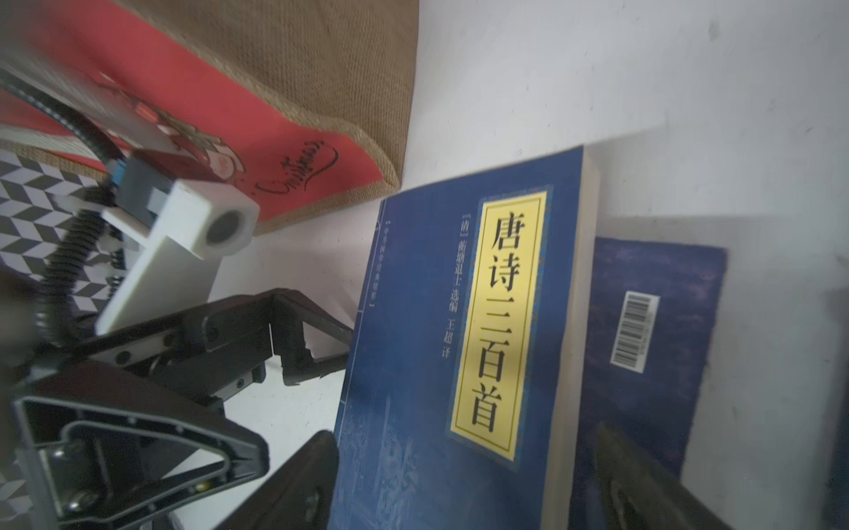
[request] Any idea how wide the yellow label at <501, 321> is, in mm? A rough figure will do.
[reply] 27 millimetres
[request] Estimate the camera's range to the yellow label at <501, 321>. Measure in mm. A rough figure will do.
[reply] 116 millimetres
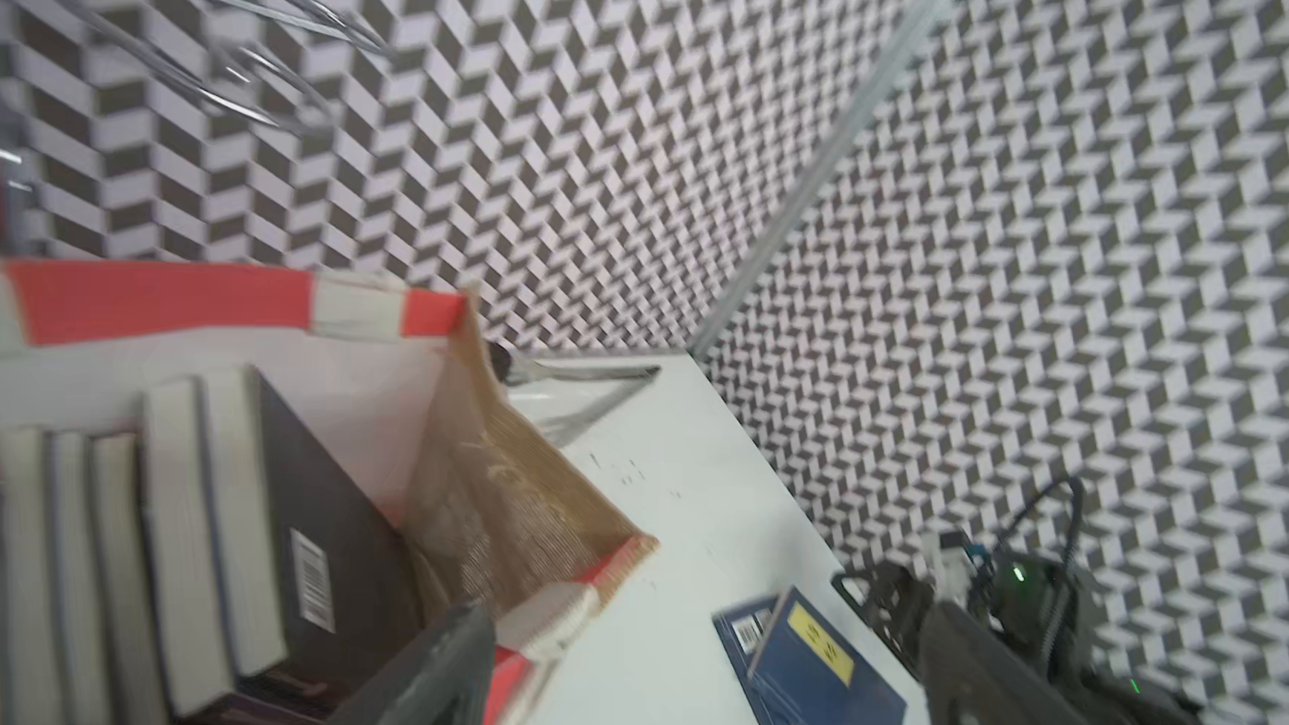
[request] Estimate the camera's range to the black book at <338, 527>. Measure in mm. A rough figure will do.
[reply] 272 millimetres
